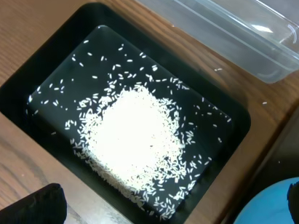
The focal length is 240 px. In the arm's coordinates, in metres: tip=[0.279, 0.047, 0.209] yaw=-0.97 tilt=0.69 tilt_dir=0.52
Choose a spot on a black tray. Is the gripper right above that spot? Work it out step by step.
Black tray: pixel (22, 89)
Going straight down, the gripper lands at: (163, 176)
Error right in the picture ≈ -0.186 m
Error up in the picture ≈ 0.108 m
Picture right, in the arm's axes = (cos(yaw), sin(yaw)) = (cos(-0.97), sin(-0.97)) = (0.565, -0.825)
Picture up, in the arm's axes = (-sin(yaw), cos(yaw)) = (0.825, 0.565)
Move = error right · picture right + error up · picture up = -0.186 · (0.565, -0.825) + 0.108 · (0.825, 0.565) = (-0.016, 0.214) m
Goal = tip + move = (0.279, 0.047) + (-0.016, 0.214) = (0.263, 0.261) m
Length of the move = √((-0.016)² + 0.214²) = 0.215 m
Lined up (within 0.02 m)? 0.215 ≥ 0.02, so no
